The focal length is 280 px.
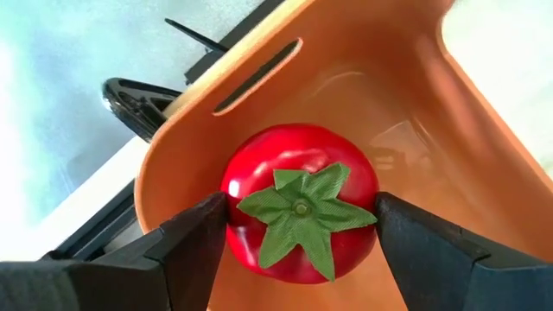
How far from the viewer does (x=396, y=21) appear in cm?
10.8

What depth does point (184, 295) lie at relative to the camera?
6.8 centimetres

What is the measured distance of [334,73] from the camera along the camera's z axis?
0.527 ft

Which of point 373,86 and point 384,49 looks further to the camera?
point 373,86

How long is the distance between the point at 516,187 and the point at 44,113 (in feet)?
0.961

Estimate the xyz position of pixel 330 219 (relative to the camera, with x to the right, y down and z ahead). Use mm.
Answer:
(16, 20, 88)

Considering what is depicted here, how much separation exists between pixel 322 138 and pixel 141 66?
14.9 cm

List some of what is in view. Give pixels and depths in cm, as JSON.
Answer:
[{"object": "orange-red bin", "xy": [406, 112], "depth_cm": 15.8}, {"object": "tomato", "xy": [299, 212], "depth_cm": 8.9}]

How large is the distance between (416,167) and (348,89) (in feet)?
0.196

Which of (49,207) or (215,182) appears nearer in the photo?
(215,182)

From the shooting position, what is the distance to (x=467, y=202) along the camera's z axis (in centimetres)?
15.8

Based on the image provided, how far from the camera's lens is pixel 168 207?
0.118 m

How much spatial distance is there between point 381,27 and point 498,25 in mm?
85

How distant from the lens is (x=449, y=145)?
0.153m

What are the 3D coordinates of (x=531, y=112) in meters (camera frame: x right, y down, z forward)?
(0.138, -0.025, 0.151)

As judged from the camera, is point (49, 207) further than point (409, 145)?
Yes

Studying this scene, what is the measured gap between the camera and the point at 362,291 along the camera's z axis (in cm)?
17.4

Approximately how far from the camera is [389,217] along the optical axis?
9.2cm
